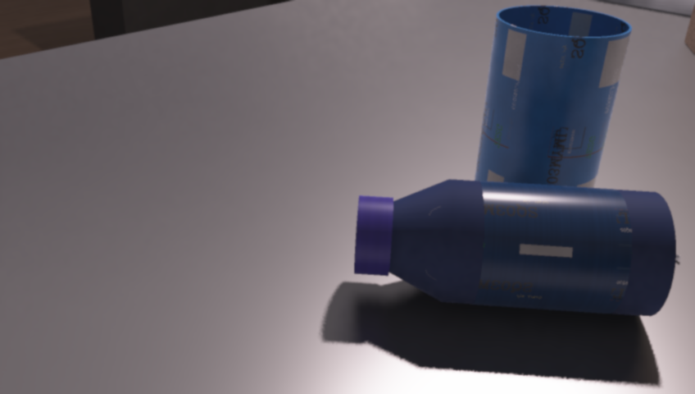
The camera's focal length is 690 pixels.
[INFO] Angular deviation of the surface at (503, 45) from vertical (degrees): 0
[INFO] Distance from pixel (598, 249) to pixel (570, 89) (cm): 8.8
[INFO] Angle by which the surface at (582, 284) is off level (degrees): 89
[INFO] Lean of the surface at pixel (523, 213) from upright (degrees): 59
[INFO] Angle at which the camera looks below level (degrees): 28
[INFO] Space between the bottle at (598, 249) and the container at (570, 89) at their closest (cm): 4.0
